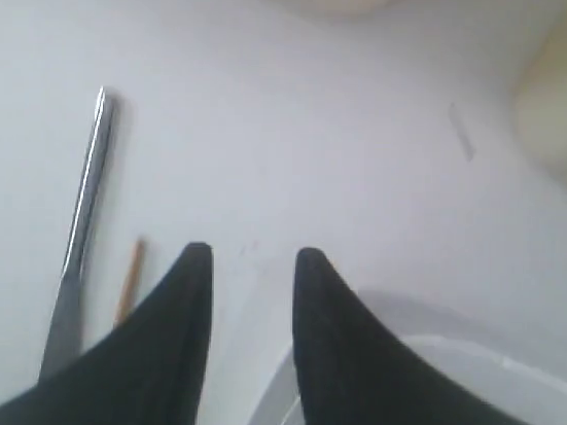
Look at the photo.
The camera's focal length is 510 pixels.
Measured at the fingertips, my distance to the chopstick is 18.4cm.
